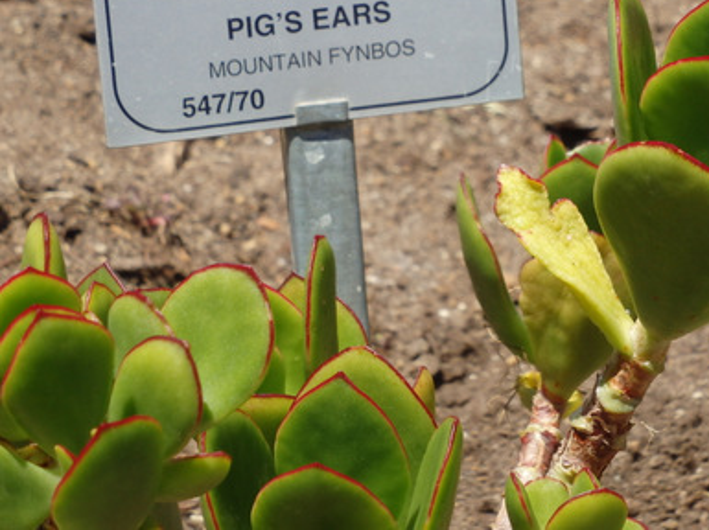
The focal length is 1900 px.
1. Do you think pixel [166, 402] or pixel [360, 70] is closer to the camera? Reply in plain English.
Of pixel [166, 402] and pixel [360, 70], the camera is closer to pixel [166, 402].
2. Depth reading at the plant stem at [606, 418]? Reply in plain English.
The camera sees the plant stem at [606, 418] at a depth of 20.3 inches.
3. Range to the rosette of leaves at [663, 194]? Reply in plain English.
The rosette of leaves at [663, 194] is at a depth of 17.7 inches.
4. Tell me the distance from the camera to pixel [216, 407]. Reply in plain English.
Relative to the camera, pixel [216, 407] sits at a depth of 18.6 inches.
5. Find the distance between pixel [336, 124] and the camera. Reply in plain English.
The depth at pixel [336, 124] is 26.4 inches.
